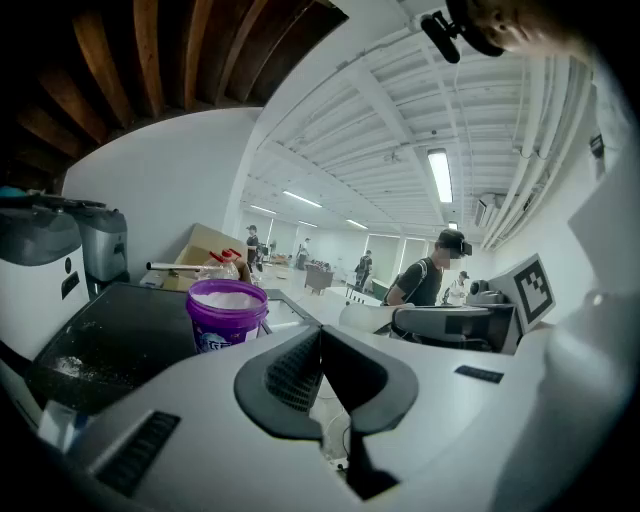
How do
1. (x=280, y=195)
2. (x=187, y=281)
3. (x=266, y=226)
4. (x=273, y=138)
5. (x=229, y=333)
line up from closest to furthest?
(x=229, y=333), (x=187, y=281), (x=273, y=138), (x=280, y=195), (x=266, y=226)

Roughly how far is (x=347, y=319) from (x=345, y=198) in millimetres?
3925

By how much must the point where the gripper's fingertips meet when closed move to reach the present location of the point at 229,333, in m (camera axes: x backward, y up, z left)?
(-0.112, -0.086, 0.160)

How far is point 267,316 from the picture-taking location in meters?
1.077

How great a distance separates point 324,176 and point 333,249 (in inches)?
94.02

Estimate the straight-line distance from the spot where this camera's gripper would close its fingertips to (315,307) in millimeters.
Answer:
3650

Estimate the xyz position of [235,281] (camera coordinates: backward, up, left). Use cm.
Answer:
(-36.1, -7.4, 21.3)

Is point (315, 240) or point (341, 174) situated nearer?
point (341, 174)

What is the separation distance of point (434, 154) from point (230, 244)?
2138 millimetres

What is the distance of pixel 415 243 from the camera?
12.770ft

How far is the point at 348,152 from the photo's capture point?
2004mm

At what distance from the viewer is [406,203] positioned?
10.140 feet

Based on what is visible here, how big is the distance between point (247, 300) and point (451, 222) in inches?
158.25

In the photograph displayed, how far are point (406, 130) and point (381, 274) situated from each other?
12.289 feet

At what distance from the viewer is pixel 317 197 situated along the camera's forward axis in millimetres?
4146

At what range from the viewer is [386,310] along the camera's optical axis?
17.1 cm

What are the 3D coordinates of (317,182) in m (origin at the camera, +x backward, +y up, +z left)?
(-3.230, 1.588, 0.007)

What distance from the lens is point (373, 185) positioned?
283.3 cm

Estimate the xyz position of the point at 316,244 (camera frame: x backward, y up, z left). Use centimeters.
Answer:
(-481.7, 27.0, 4.2)

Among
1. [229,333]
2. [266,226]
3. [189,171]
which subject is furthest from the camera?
[266,226]

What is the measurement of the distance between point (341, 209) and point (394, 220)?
1640 mm

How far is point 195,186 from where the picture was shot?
3.562 ft

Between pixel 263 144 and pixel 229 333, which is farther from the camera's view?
pixel 263 144

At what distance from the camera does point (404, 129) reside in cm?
111.8

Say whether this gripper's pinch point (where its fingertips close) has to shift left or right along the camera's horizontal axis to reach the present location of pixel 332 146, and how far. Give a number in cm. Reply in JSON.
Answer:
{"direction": "right", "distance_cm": 20.7}

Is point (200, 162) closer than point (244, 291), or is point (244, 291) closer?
point (244, 291)

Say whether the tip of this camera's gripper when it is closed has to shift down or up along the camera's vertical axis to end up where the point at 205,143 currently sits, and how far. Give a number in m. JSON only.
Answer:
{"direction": "up", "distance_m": 1.063}
